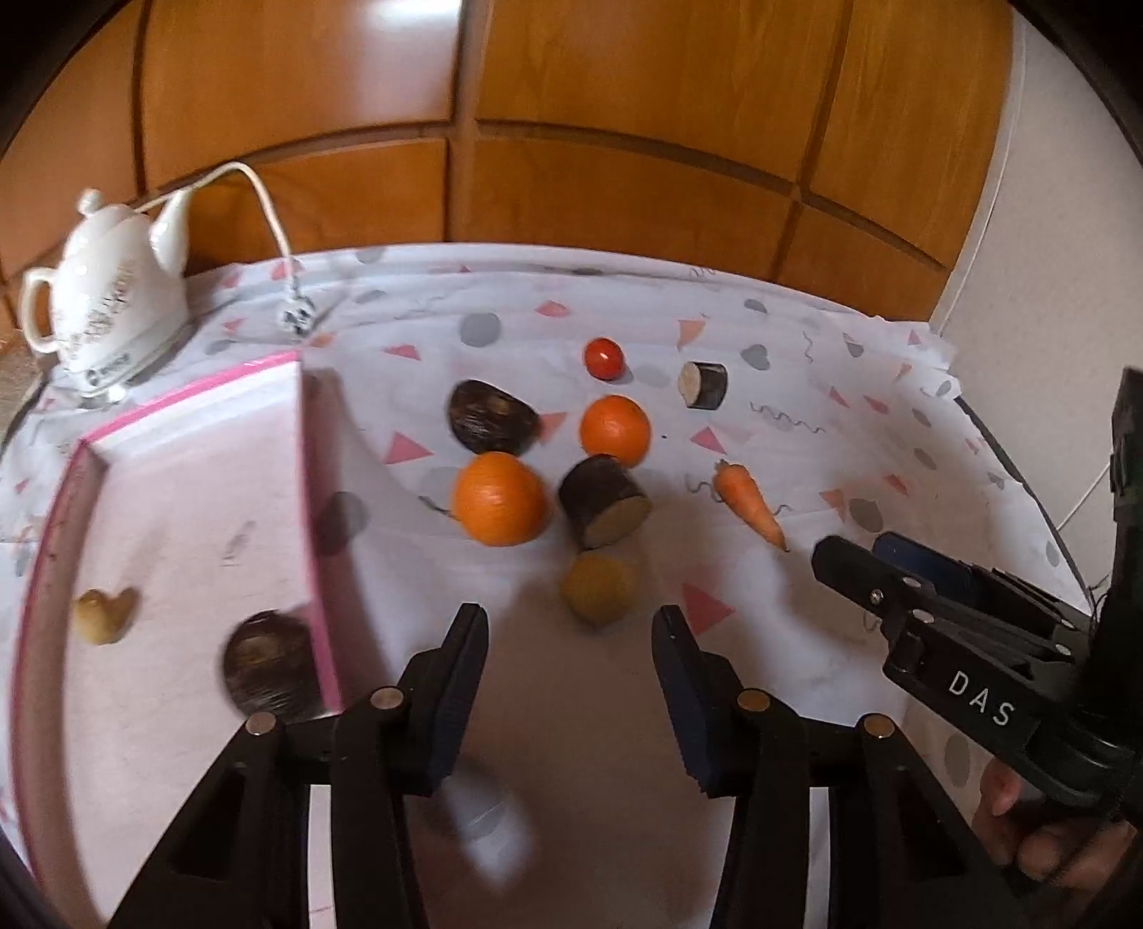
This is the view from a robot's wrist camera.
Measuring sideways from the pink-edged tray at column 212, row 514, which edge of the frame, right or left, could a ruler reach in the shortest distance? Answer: left
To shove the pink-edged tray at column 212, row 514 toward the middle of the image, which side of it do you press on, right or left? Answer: left
